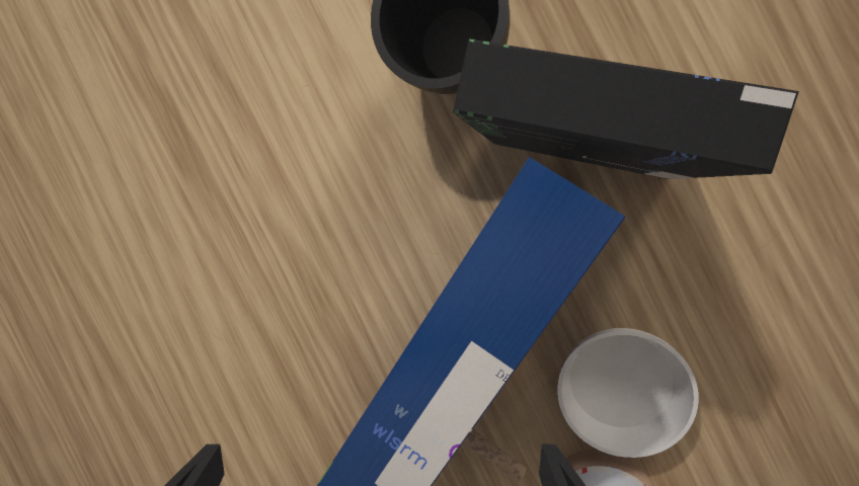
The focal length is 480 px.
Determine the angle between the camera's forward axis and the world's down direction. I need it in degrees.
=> 15
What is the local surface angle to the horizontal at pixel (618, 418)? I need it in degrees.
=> 0
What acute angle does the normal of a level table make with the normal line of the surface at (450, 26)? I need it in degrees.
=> 0
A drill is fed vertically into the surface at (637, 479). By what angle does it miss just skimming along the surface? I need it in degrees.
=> 1
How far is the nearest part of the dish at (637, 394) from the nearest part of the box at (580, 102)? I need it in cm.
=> 7
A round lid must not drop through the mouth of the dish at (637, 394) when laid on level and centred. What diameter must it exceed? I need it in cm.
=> 5
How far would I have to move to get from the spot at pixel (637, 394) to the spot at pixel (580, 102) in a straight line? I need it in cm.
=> 16
